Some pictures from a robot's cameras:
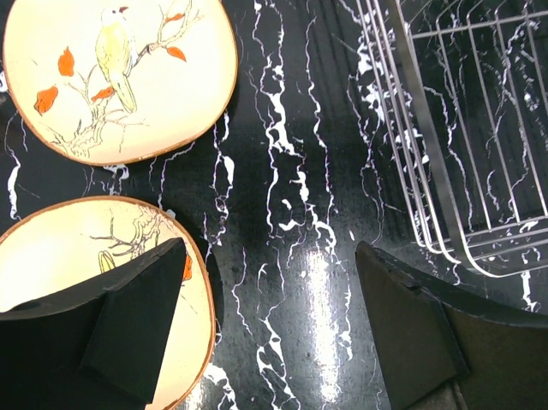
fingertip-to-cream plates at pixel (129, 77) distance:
25 centimetres.
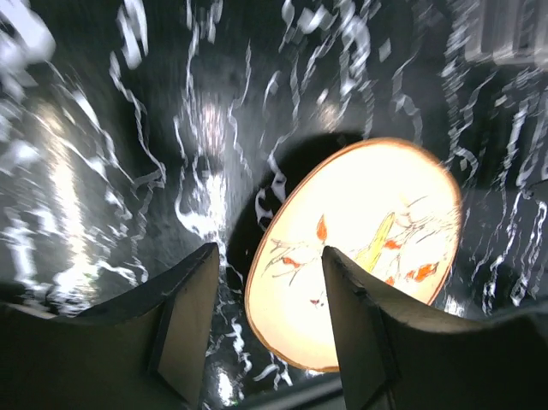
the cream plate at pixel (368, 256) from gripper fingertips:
16 centimetres.
